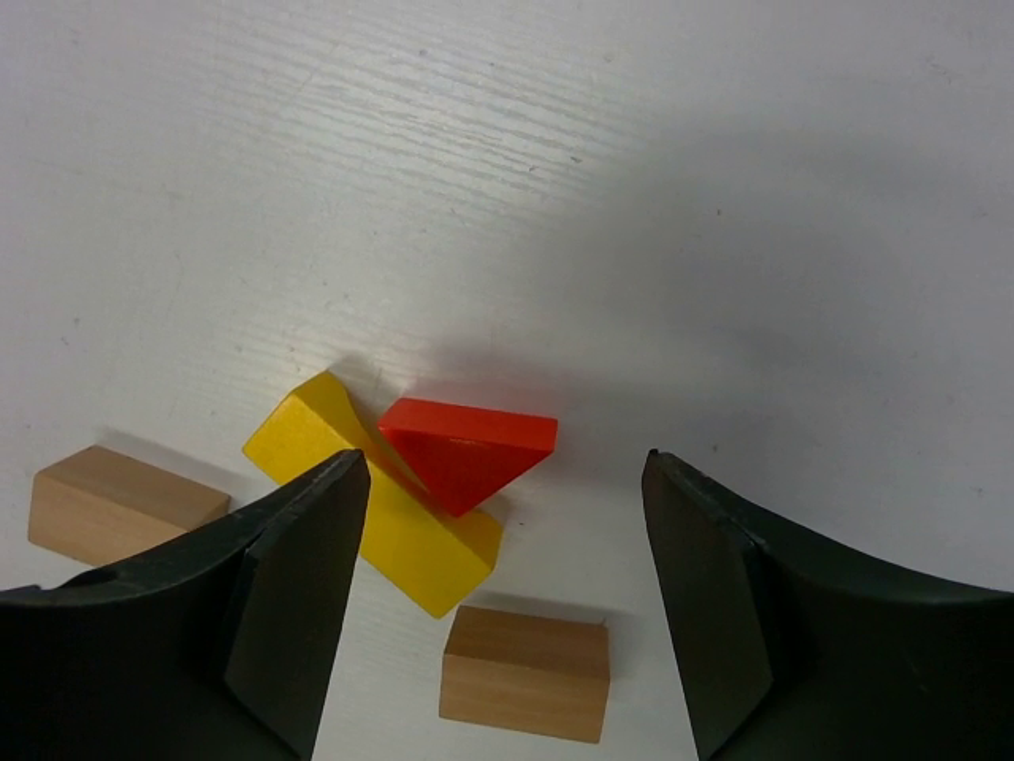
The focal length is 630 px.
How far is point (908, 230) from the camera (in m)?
0.16
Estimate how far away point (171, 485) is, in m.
0.20
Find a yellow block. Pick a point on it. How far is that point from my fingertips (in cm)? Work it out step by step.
Where the fingertips would meet: pixel (501, 465), depth ≈ 14.9 cm
Yellow block: pixel (438, 555), depth ≈ 17.4 cm
Ahead = object depth - fingertip depth = 17.4 - 14.9 = 2.5 cm
Right of the fingertips ≈ -1.8 cm
Down from the fingertips ≈ 2.9 cm
Distance = √(ahead² + right² + down²) = √(2.5² + (-1.8)² + 2.9²) = 4.2 cm
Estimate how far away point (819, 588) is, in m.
0.07
